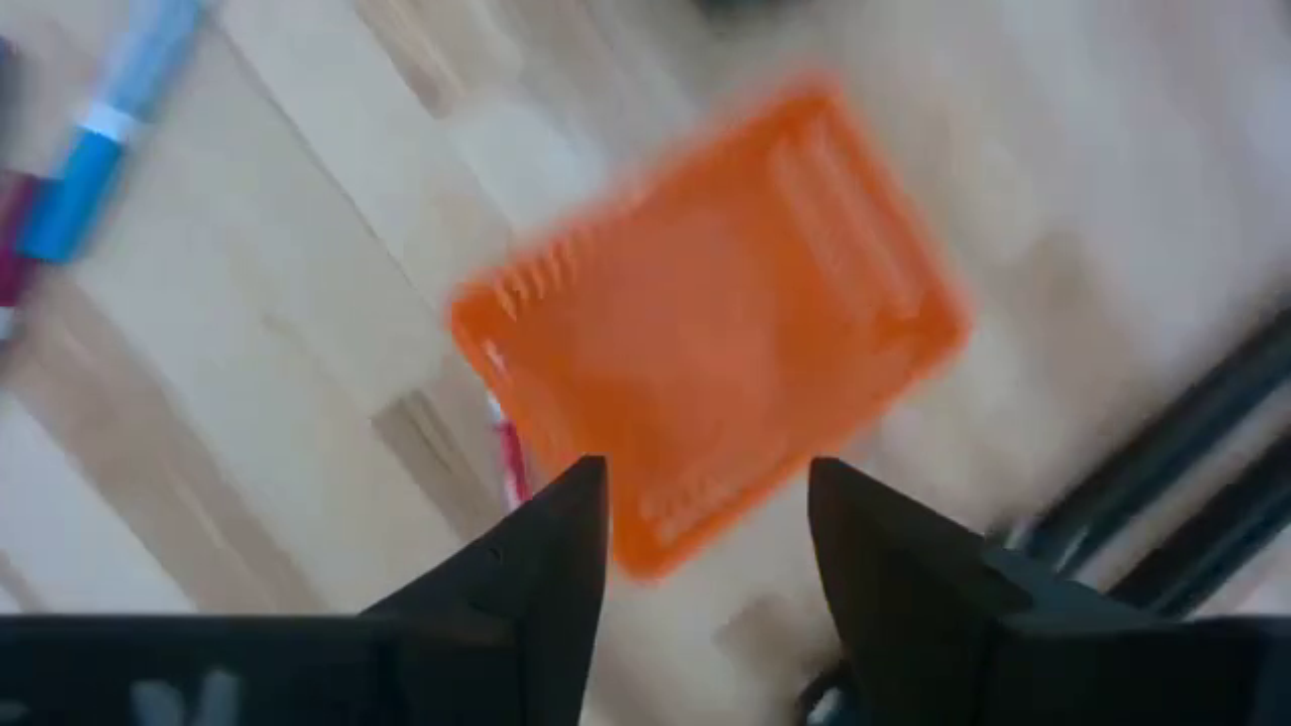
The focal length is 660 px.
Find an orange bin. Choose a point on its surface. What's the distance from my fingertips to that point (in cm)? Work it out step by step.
Where the fingertips would meet: at (710, 476), depth ≈ 10.9 cm
Orange bin: at (707, 374), depth ≈ 27.8 cm
Forward = object depth - fingertip depth = 27.8 - 10.9 = 16.9 cm
Right of the fingertips ≈ 1.5 cm
Down from the fingertips ≈ -1.5 cm
Straight-line distance = √(forward² + right² + down²) = √(16.9² + 1.5² + (-1.5)²) = 17.0 cm
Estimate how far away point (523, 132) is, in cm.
26.5
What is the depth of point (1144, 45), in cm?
31.5
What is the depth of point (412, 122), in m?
0.257
